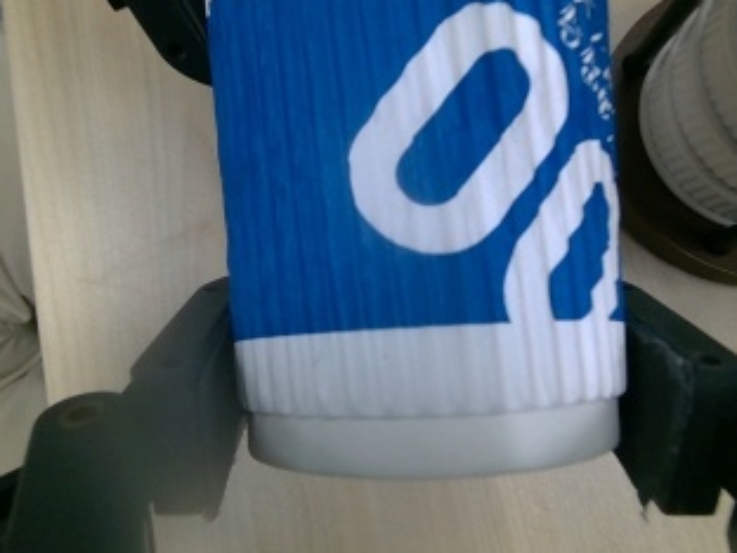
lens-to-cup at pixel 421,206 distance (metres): 0.062
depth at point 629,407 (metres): 0.079
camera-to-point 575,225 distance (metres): 0.065
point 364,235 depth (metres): 0.063
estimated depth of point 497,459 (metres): 0.062
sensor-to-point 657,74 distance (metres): 0.157
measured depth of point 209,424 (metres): 0.071
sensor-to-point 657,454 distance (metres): 0.071
